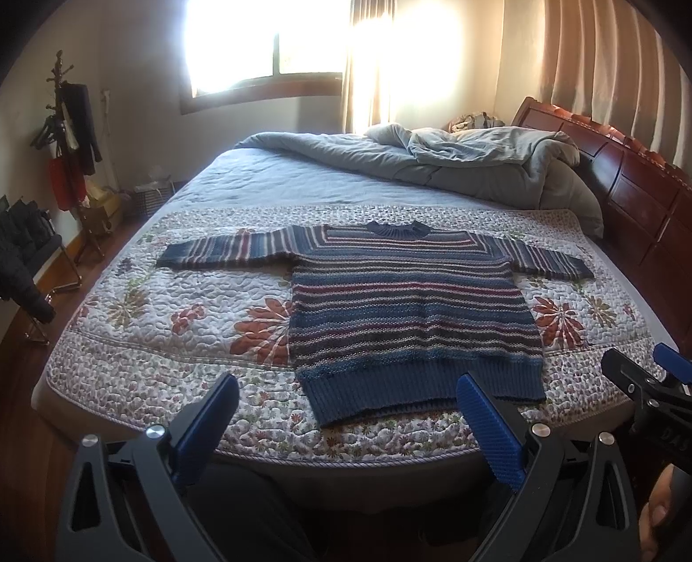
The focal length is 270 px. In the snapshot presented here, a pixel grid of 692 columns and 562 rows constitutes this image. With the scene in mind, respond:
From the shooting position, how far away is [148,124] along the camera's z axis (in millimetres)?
1634

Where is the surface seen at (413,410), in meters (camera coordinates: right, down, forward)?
(0.099, 0.188, 0.355)

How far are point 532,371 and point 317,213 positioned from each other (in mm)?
750

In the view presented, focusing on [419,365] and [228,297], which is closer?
[419,365]

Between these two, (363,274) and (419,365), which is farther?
(363,274)

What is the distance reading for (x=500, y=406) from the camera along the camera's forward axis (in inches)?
3.30

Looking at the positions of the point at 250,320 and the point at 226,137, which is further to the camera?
the point at 226,137

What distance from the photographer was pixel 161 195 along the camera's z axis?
6.017 ft

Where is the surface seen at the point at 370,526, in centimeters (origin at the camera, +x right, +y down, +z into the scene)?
(5.7, 55.7, 42.4)

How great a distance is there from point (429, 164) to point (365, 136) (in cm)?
59.1

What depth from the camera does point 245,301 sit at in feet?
1.67

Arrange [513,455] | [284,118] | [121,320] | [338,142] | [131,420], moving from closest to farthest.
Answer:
[513,455]
[131,420]
[121,320]
[338,142]
[284,118]

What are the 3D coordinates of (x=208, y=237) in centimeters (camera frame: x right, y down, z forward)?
(-39.0, -12.6, 69.3)

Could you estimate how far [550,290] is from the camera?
556mm

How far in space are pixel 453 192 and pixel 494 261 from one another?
21.01 inches

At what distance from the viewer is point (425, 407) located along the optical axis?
1.171ft

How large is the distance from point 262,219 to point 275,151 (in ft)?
2.69

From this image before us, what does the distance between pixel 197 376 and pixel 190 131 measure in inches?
90.35

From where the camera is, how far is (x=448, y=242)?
2.299 feet

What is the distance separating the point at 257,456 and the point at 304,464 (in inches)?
2.54

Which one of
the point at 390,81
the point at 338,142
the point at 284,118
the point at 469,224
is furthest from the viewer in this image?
the point at 284,118

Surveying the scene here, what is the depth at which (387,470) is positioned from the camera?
30.2 centimetres

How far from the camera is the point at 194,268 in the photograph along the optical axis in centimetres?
58.6
